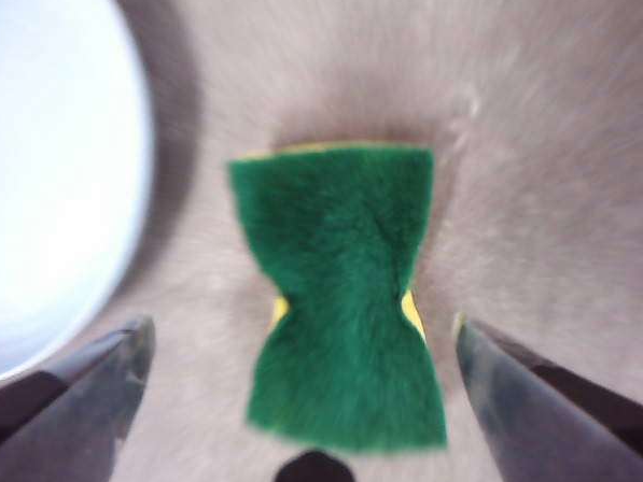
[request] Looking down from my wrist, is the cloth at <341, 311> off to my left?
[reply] no
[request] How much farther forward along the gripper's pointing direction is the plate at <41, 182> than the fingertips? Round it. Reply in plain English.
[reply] Approximately 0.08m.
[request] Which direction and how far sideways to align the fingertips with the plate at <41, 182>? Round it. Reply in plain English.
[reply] Close to 0.11m left.
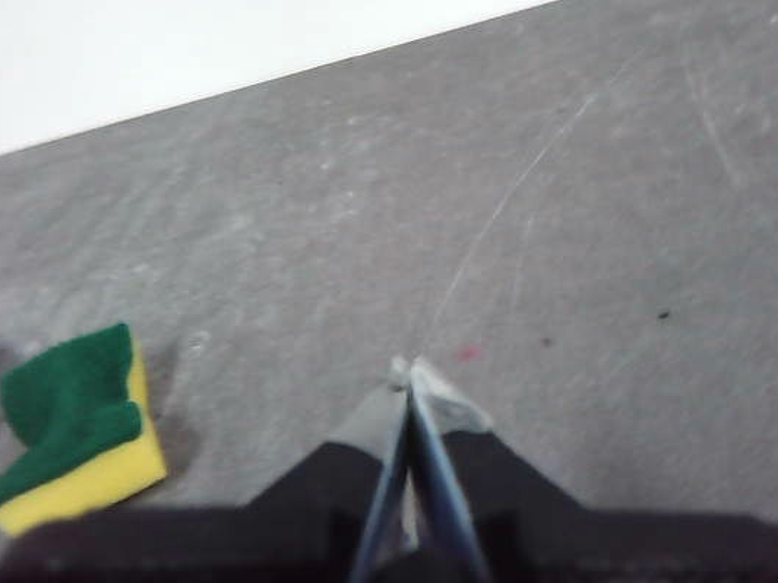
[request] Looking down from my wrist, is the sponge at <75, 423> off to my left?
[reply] yes
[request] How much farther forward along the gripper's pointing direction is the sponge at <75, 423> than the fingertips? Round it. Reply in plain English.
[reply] Approximately 0.13m.
